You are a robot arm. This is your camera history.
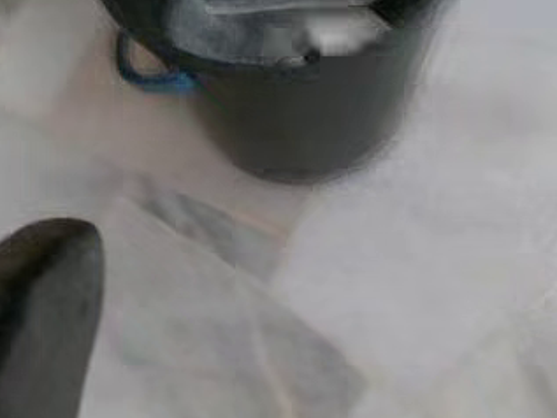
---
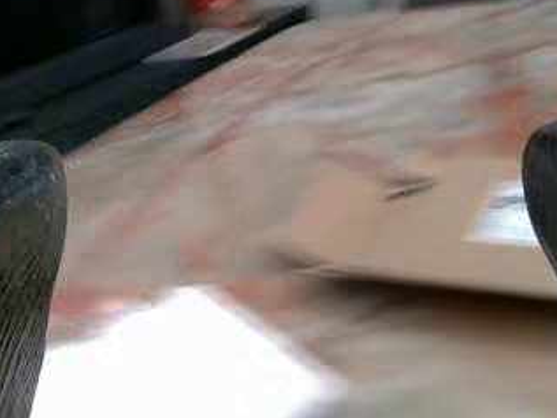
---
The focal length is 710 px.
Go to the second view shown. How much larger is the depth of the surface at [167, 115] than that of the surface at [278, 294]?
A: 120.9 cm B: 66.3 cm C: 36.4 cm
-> C: 36.4 cm
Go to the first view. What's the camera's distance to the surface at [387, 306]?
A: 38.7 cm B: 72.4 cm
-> B: 72.4 cm
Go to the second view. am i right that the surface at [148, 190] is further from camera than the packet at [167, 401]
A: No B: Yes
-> B: Yes
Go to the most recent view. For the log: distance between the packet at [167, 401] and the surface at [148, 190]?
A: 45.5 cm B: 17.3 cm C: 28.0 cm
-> C: 28.0 cm
